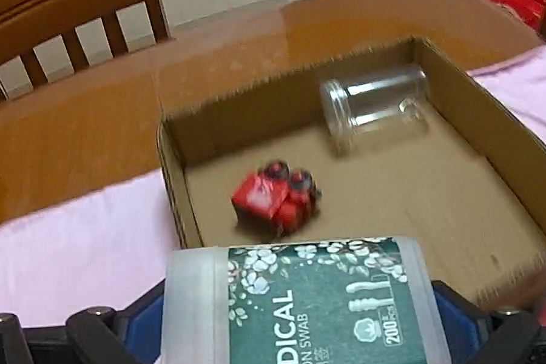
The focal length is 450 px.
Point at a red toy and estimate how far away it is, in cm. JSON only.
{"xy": [278, 196], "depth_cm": 32.7}
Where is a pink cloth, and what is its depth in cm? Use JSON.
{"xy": [99, 249], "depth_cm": 35.5}
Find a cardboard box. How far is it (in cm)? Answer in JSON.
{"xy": [500, 221], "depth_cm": 32.4}
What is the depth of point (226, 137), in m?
0.393
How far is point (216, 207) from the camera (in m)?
0.362
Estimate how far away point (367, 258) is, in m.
0.138
